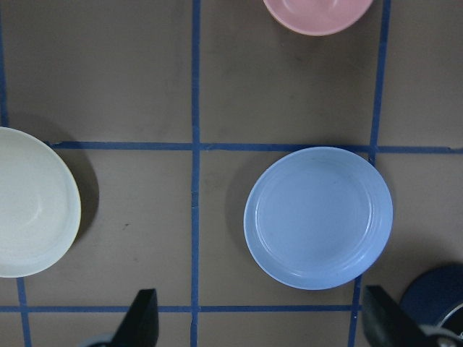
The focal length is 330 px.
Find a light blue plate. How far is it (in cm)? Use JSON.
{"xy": [319, 210], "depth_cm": 46.6}
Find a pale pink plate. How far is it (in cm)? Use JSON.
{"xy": [307, 17], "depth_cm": 40.8}
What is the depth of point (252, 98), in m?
0.438
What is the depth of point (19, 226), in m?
0.453
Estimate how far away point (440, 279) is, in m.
0.470
